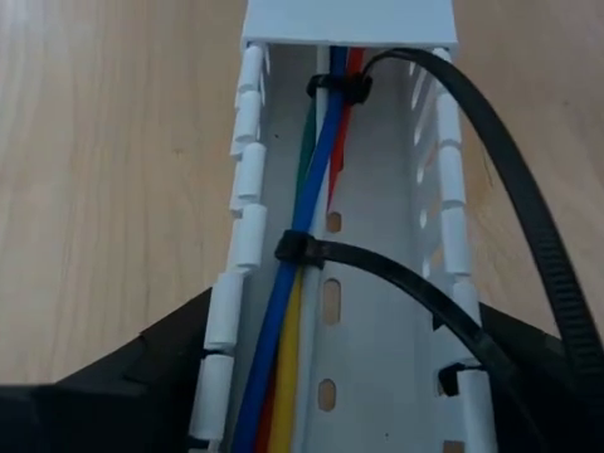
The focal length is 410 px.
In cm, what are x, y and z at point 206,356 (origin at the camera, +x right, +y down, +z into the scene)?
(-1.8, 2.5, 7.7)

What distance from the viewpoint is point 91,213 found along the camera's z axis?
0.132 m

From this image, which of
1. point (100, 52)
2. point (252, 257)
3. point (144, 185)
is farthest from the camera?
point (100, 52)

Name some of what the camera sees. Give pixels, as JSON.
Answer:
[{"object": "cables", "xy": [296, 272]}]

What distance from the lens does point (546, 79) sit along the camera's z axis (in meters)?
0.151

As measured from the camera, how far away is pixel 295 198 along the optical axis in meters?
0.117

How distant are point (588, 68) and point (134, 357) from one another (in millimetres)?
179

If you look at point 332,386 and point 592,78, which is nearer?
point 332,386

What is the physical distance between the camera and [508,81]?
0.151m

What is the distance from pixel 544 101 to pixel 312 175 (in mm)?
96

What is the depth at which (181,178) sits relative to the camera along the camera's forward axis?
13.7cm

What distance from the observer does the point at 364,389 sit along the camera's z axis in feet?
0.334

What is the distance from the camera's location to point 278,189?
121mm

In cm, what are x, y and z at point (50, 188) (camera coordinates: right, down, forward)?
(-8.6, -1.3, 13.7)

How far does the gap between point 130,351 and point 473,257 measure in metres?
0.097

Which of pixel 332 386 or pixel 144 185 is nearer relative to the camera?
pixel 332 386

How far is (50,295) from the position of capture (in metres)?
0.119

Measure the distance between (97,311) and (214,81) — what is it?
9.3 cm
